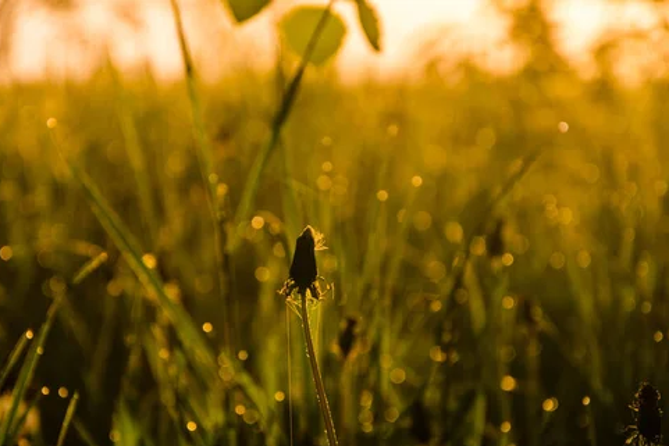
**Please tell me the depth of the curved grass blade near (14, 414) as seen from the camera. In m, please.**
I'd say 0.451 m.

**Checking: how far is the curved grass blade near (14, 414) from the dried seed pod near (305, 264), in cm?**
Looks like 14.5 cm.

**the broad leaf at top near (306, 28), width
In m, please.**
0.024 m wide.

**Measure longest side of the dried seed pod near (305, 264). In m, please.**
I'd put the dried seed pod near (305, 264) at 0.020 m.

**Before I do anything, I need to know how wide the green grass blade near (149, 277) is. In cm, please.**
0.7 cm or so.

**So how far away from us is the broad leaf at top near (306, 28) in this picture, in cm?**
Looks like 46.6 cm.

